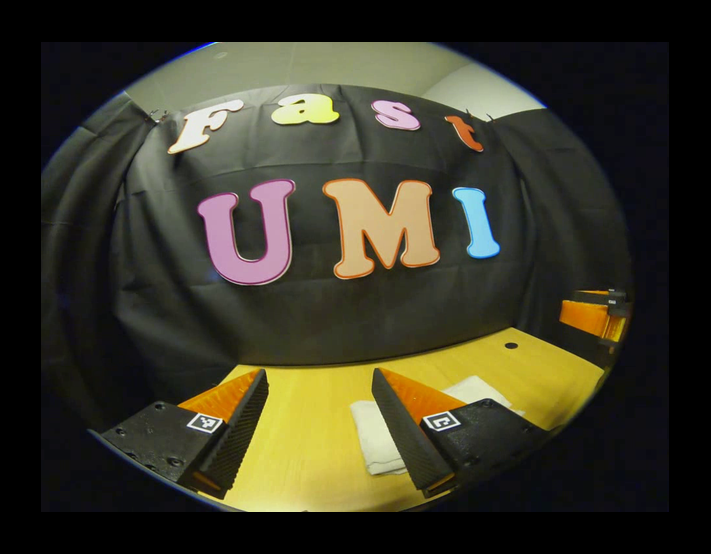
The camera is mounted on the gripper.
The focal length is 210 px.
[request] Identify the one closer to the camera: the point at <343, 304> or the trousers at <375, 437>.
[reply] Between the point at <343, 304> and the trousers at <375, 437>, the lens is nearest to the trousers at <375, 437>.
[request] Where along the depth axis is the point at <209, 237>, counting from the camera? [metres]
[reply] The point at <209, 237> appears at a camera distance of 0.461 m.
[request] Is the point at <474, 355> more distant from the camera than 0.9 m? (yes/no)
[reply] No
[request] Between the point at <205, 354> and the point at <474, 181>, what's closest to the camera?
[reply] Looking at the point at <205, 354> and the point at <474, 181>, the camera sits closer to the point at <205, 354>.
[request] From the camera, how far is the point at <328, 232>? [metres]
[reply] The photo places the point at <328, 232> at a depth of 0.535 m.
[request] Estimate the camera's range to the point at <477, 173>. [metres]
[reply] The camera sees the point at <477, 173> at a depth of 0.671 m.
